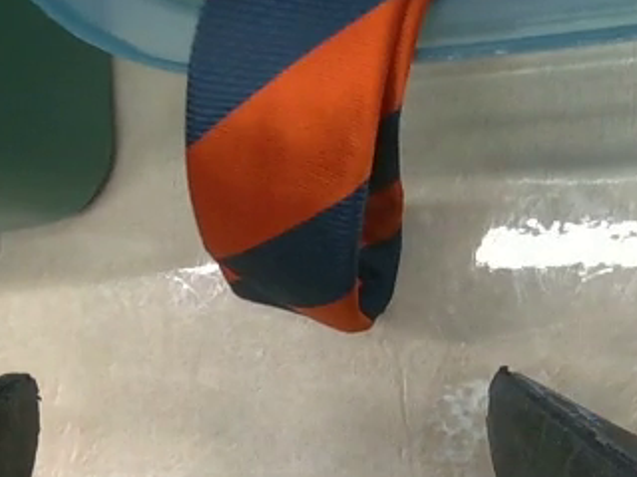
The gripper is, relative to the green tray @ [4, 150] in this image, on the right.
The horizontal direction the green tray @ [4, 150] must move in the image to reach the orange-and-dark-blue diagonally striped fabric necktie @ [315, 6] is right.
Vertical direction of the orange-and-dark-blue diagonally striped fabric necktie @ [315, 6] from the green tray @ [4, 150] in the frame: up
